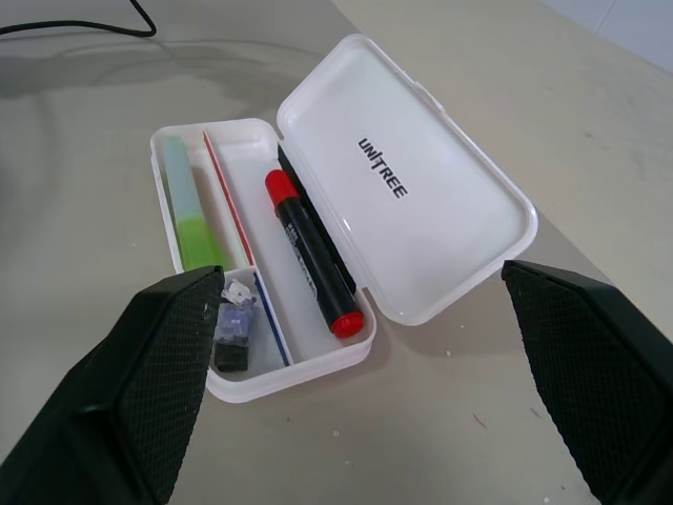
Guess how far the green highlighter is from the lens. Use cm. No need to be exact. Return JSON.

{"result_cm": 21}

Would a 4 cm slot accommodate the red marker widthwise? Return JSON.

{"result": true}

